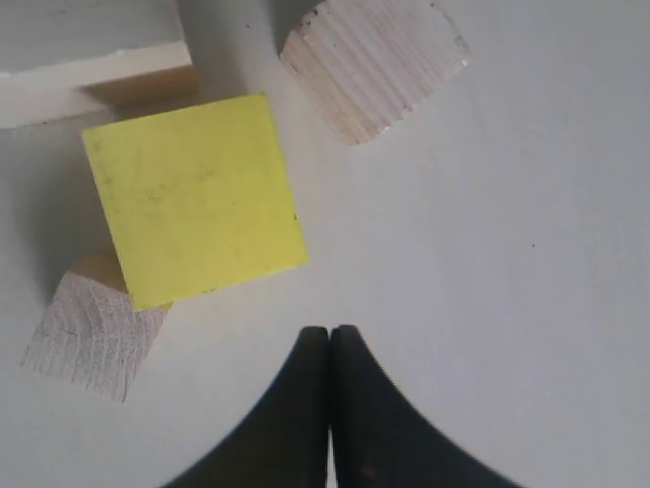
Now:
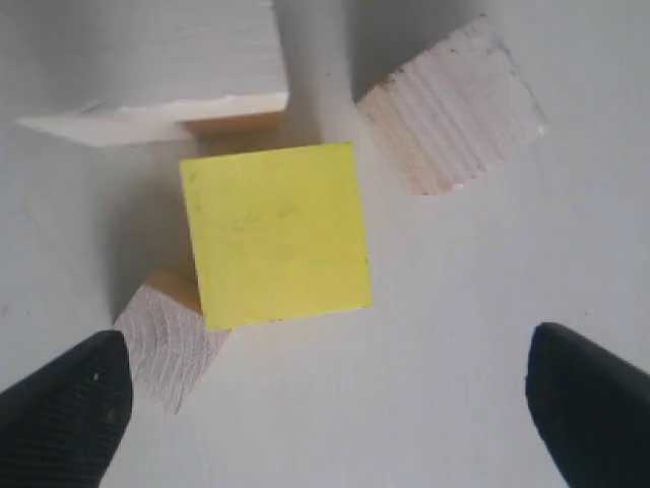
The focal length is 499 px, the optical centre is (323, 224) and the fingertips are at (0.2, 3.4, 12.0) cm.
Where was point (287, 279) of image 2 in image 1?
[214, 246]
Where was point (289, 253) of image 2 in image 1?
[213, 219]
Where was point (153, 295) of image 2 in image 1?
[80, 282]
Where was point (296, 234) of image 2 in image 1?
[217, 197]
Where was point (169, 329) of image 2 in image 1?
[102, 315]
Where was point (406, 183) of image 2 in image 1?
[338, 133]
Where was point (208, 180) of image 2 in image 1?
[114, 148]
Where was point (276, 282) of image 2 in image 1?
[203, 251]
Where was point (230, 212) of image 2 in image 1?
[143, 182]
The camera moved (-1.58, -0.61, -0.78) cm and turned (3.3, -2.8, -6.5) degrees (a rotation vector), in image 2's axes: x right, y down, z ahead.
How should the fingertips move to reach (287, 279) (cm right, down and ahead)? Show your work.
In image 1: (214, 246)
Lens distortion: small
Corrected for the turn = (214, 246) rotated by (-3.3, 2.8, 6.5) degrees = (236, 263)
Parallax in x = 236 - 287 = -51 px
Pixels from centre = 236 - 323 = -87 px
Depth = (focal length × move right - pixels from centre × move ahead) / parallax = (499 × (-1.58) - (-87) × (-0.78)) / (-51) = (-788.42 - 67.86) / (-51) = -856.28 / (-51) = 16.8 cm
Right of the camera = (x - centre x) × depth / focal length = (287 - 323) × 16.8 / 499 = -1.2 cm
Down from the camera = (y - centre y) × depth / focal length = (279 - 224) × 16.8 / 499 = 1.9 cm
From the fingertips = (right, down, depth) - fingertips = (-1.2, 1.9, 16.8) - (0.2, 3.4, 12.0) = (-1.4, -1.5, 4.8) cm
Between the fingers? no
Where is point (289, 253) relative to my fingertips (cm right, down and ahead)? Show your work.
In image 1: (213, 219)
Lens distortion: small
Corrected for the turn = (213, 219) rotated by (-3.3, 2.8, 6.5) degrees = (238, 237)
Parallax in x = 238 - 289 = -51 px
Pixels from centre = 238 - 323 = -85 px
Depth = (focal length × move right - pixels from centre × move ahead) / parallax = (499 × (-1.58) - (-85) × (-0.78)) / (-51) = (-788.42 - 66.3) / (-51) = -854.72 / (-51) = 16.8 cm
Right of the camera = (x - centre x) × depth / focal length = (289 - 323) × 16.8 / 499 = -1.1 cm
Down from the camera = (y - centre y) × depth / focal length = (253 - 224) × 16.8 / 499 = 1.0 cm
From the fingertips = (right, down, depth) - fingertips = (-1.1, 1.0, 16.8) - (0.2, 3.4, 12.0) = (-1.3, -2.4, 4.8) cm
Between the fingers? no
